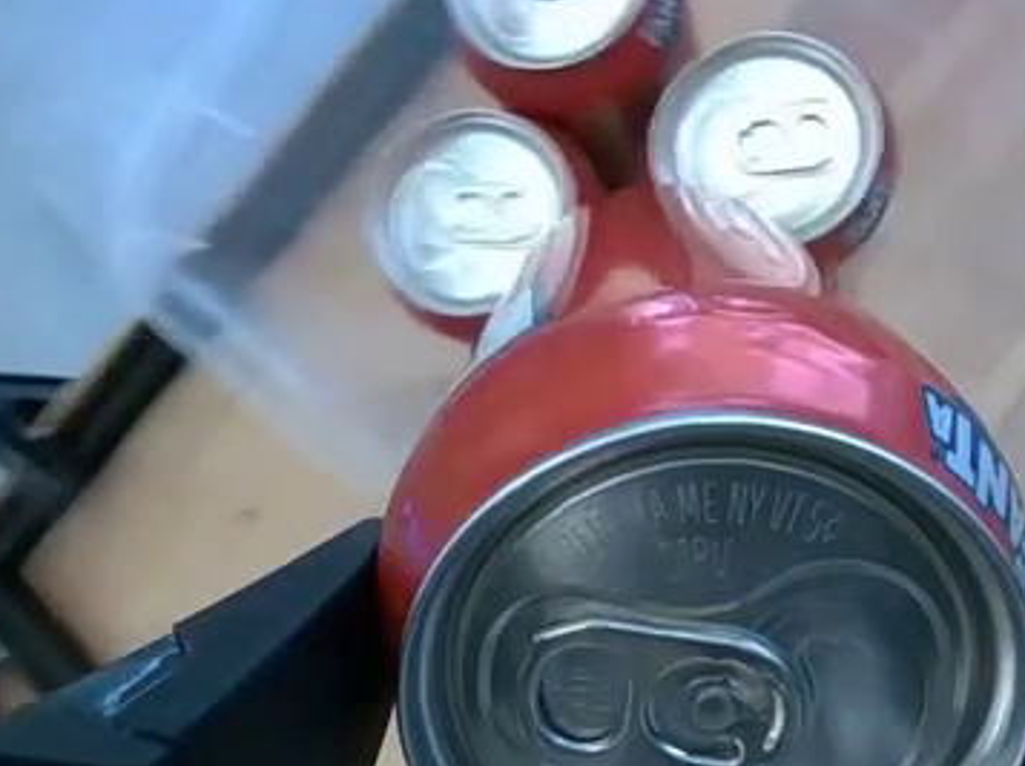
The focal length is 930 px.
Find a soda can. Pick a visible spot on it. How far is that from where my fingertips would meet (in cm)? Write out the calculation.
Where the fingertips would meet: pixel (657, 565), depth ~ 11.0 cm
Soda can: pixel (483, 182), depth ~ 25.3 cm
Ahead = object depth - fingertip depth = 25.3 - 11.0 = 14.3 cm
Right of the fingertips ~ -3.4 cm
Down from the fingertips ~ -7.9 cm
Total distance = sqrt(ahead**2 + right**2 + down**2) = sqrt(14.3**2 + (-3.4)**2 + (-7.9)**2) = 16.7 cm
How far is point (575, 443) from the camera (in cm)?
7.3
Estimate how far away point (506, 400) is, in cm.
8.2
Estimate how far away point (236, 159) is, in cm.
40.0
